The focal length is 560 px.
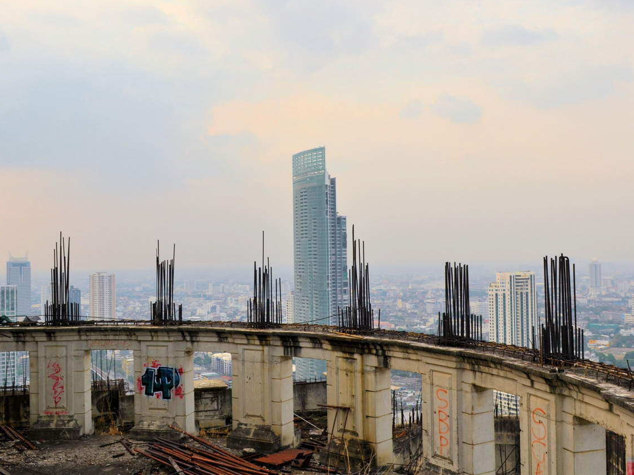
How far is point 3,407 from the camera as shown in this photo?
23.9 meters

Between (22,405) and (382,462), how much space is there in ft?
51.3

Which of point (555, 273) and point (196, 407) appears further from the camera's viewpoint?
point (196, 407)

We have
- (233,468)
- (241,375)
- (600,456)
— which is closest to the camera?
(600,456)

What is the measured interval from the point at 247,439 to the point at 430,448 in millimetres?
7529

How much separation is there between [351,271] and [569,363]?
939 centimetres

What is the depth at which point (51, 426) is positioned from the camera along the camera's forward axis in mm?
23060

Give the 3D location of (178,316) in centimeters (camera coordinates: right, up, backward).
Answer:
(-600, -347, -2434)

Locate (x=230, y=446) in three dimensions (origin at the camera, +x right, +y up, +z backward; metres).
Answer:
(-3.32, -8.04, -21.53)

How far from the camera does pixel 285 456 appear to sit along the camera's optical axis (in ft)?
64.9

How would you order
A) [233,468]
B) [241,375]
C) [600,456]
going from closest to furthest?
1. [600,456]
2. [233,468]
3. [241,375]

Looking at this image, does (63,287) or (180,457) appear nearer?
(180,457)

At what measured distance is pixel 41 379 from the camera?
23335mm

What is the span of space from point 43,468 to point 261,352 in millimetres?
8476

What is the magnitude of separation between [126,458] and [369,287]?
10950 mm

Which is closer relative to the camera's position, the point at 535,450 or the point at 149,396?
the point at 535,450

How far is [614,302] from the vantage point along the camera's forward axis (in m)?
49.0

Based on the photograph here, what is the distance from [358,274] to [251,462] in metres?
7.70

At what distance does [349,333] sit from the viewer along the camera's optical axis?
20309 mm

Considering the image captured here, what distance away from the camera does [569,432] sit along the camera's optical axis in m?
12.5

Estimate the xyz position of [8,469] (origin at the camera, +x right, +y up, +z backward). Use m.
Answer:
(-10.64, -8.02, -19.40)

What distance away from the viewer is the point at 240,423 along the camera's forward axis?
21.9 metres

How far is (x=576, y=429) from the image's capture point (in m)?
12.4
